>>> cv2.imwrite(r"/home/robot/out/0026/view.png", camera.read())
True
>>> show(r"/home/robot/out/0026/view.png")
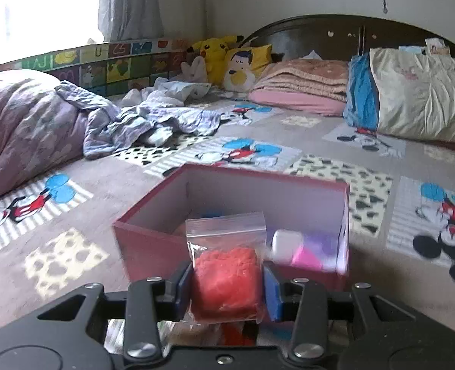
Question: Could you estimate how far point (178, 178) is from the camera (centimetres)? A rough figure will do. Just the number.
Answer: 46

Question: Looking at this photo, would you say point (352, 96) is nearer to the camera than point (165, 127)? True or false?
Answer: False

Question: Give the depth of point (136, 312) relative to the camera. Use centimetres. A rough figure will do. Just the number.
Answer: 7

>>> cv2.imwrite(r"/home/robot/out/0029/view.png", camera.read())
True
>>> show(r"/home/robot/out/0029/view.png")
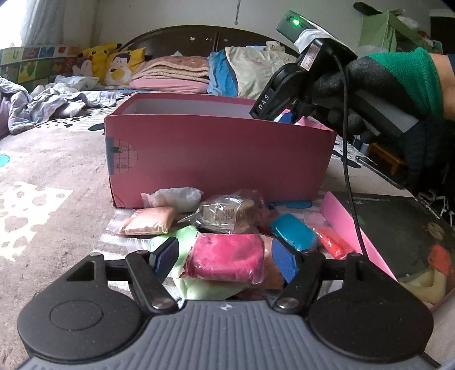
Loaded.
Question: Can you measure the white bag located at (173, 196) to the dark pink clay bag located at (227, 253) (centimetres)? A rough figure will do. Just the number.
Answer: 9

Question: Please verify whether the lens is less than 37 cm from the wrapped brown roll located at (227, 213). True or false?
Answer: True

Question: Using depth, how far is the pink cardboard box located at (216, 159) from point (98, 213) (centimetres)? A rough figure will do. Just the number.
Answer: 15

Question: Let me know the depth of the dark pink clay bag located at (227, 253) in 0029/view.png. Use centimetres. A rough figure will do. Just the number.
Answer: 13

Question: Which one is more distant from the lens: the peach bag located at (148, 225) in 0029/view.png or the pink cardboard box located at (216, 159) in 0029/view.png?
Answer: pink cardboard box

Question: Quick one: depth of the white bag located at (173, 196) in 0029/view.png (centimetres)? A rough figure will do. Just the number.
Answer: 20

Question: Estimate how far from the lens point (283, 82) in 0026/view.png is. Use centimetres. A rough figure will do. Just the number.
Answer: 136

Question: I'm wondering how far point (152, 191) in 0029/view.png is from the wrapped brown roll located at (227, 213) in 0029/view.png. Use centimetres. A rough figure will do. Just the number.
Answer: 9

